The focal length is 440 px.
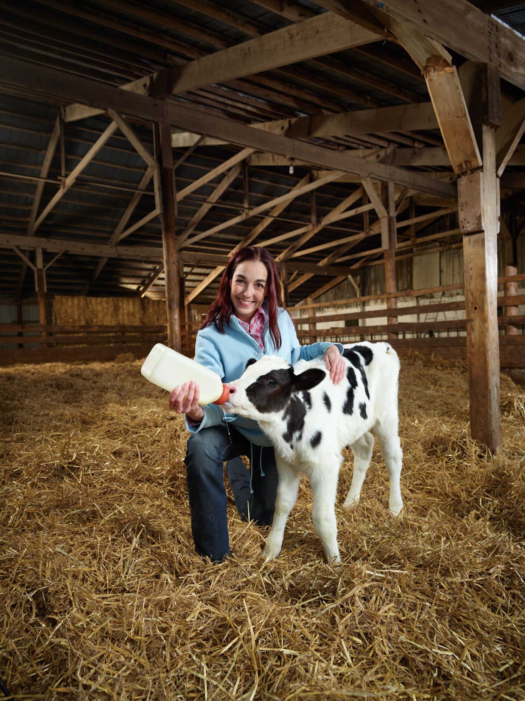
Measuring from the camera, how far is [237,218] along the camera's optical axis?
12.4 meters

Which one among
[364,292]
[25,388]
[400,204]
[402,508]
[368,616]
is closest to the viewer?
[368,616]

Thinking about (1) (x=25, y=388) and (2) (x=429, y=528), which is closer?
(2) (x=429, y=528)

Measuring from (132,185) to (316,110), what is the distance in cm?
562

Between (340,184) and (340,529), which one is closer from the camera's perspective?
(340,529)

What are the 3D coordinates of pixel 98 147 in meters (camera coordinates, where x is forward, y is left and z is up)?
(9.25, 3.44, 4.24)

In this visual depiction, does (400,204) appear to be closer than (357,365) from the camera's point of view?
No

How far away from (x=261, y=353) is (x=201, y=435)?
547 mm

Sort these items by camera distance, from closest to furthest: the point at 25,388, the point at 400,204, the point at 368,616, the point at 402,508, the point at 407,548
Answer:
the point at 368,616, the point at 407,548, the point at 402,508, the point at 25,388, the point at 400,204

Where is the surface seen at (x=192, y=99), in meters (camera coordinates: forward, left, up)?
(7.47, 1.19, 4.24)

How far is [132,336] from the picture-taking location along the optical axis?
1526 centimetres

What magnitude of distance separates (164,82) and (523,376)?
6.84m

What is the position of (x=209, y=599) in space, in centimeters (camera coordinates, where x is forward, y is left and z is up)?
(181, 22, -102)

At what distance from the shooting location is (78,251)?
553 inches

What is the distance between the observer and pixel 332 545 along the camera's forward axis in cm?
210

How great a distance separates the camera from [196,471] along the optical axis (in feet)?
6.85

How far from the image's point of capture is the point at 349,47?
478 centimetres

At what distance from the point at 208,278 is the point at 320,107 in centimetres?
1062

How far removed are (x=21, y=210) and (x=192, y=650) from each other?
14153mm

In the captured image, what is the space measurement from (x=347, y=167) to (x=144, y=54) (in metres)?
4.64

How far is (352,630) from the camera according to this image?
167 cm

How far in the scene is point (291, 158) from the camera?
8672 millimetres

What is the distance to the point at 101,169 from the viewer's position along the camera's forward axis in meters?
11.4
